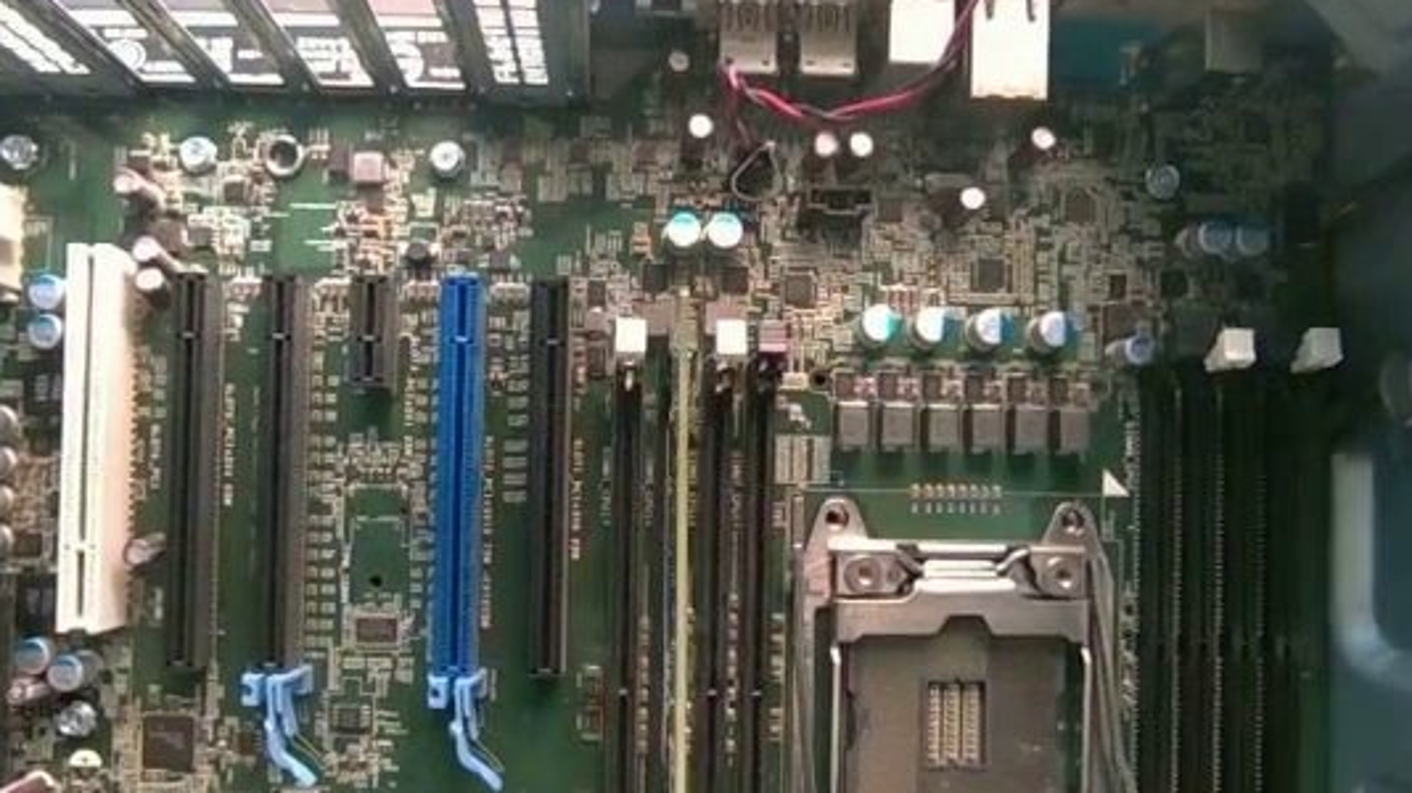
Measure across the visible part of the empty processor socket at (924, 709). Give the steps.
Real size ≈ 7.1 cm
Edges: (794, 709), (1093, 709)
Apparent size = 1093 - 794 = 299 px
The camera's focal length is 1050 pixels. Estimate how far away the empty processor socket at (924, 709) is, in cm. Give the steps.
Depth = focal length · real size / apparent size = 1050 · 7.1 / 299 = 24.9 cm
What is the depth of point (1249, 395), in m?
0.245
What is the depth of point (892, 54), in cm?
22.1
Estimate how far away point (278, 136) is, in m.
0.245
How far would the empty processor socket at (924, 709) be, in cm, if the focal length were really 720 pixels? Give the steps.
Depth = focal length · real size / apparent size = 720 · 7.1 / 299 = 17.1 cm
